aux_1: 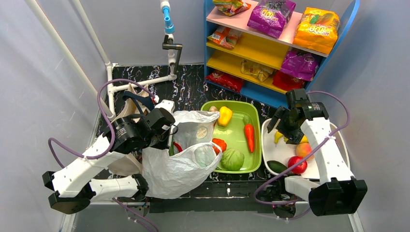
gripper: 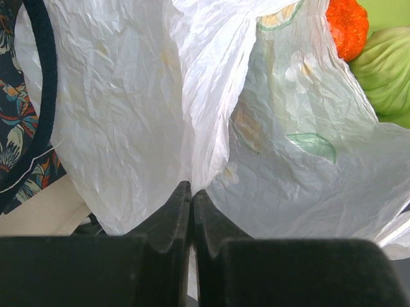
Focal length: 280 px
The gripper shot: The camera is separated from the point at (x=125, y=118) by 271 millimeters.
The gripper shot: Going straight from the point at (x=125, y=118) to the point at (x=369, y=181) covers 244 millimeters.
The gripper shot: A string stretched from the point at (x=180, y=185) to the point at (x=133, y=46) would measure 168 millimeters.
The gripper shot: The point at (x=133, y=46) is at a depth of 250 millimeters.
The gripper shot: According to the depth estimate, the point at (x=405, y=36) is 301 millimeters from the camera.
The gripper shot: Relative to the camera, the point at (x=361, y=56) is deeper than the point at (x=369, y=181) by 51 millimeters.
